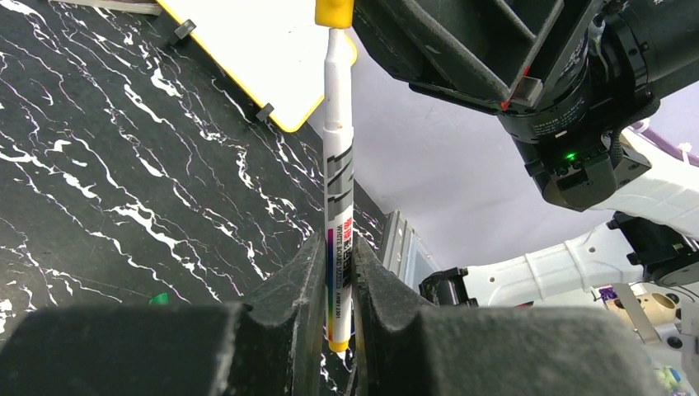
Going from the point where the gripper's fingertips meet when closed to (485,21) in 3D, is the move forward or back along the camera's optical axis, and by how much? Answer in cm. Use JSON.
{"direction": "back", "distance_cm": 2.5}

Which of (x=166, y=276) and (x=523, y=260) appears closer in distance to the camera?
(x=166, y=276)

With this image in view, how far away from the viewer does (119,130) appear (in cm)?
35.5

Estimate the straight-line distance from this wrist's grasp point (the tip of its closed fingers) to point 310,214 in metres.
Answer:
0.40

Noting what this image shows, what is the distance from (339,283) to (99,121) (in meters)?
0.33

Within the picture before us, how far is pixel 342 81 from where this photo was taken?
4.28 inches

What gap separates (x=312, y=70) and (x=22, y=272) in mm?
455

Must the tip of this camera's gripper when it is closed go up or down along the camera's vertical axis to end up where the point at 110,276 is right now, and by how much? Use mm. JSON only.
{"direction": "down", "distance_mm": 42}

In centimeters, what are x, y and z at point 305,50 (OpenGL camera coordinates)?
(-6.0, 24.1, -56.8)

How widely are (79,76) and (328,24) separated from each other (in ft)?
1.20

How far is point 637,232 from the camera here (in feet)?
1.31

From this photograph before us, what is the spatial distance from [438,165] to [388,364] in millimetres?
695

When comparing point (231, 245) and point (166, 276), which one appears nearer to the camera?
point (166, 276)

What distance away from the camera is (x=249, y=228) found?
1.416ft

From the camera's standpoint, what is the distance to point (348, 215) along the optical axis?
126mm

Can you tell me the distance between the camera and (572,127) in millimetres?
225

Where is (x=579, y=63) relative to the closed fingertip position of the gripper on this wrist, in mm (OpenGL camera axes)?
(123, 89, -30)

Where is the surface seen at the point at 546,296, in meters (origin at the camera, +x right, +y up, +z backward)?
(0.256, -0.120, -0.445)

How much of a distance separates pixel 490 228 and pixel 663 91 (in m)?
0.58

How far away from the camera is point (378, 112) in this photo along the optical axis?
68.2 centimetres

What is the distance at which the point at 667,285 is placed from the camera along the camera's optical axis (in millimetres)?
383

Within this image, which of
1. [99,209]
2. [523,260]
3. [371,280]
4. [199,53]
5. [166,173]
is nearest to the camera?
[371,280]

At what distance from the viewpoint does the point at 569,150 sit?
234mm

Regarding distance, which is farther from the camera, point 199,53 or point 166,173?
point 199,53

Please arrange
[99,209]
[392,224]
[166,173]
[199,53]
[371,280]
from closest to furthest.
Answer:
1. [371,280]
2. [99,209]
3. [166,173]
4. [199,53]
5. [392,224]

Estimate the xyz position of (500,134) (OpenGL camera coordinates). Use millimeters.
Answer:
(290, 124, -653)

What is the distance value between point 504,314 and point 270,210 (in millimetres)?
456
